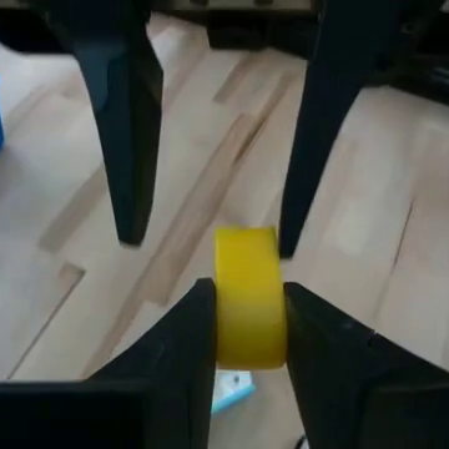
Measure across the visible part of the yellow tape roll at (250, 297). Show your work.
Real span ~ 4.0 cm
Edge pixels: (247, 228), (252, 370)
Span in pixels = sqrt((252 - 247)**2 + (370 - 228)**2) = 142 px
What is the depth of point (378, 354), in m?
0.07
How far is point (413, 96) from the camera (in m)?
0.39
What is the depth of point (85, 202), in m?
0.30
